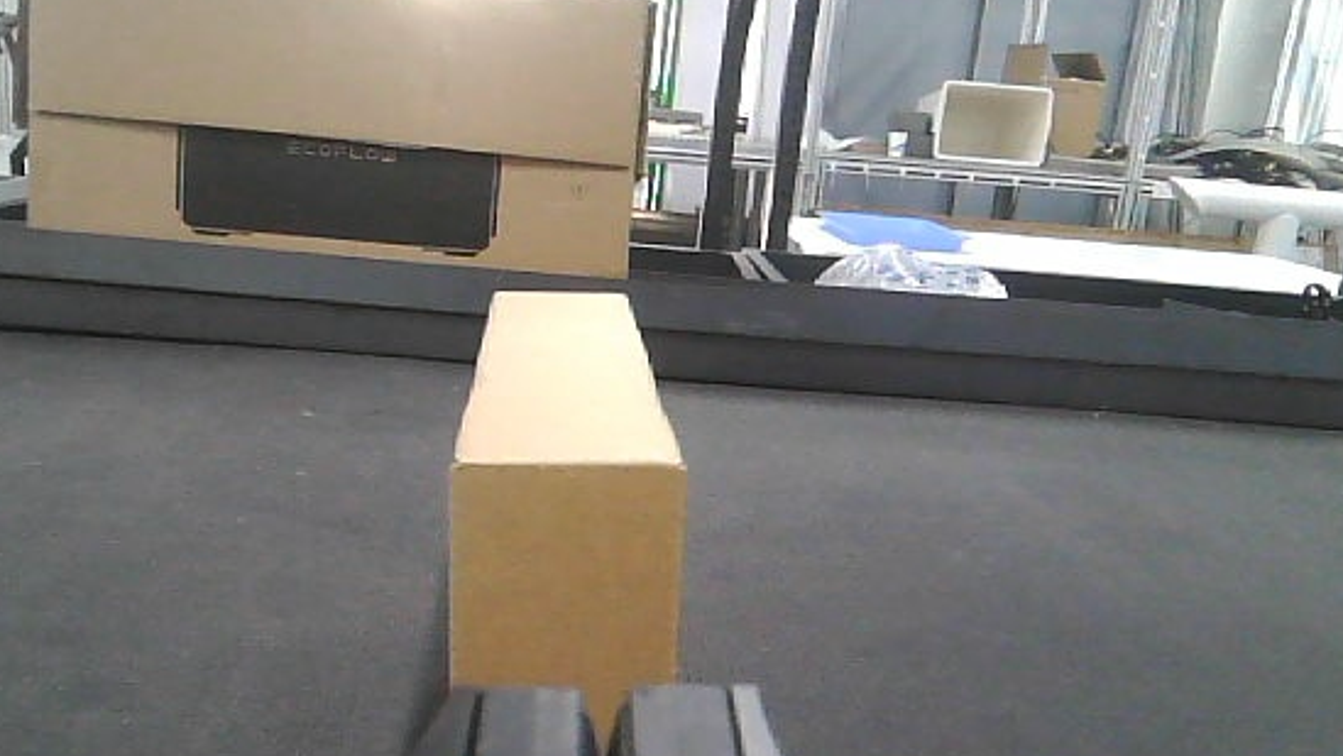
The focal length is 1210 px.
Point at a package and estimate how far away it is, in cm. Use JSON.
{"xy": [226, 96], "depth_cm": 94.3}
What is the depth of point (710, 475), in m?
0.761
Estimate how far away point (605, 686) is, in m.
0.293
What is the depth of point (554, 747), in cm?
10.4
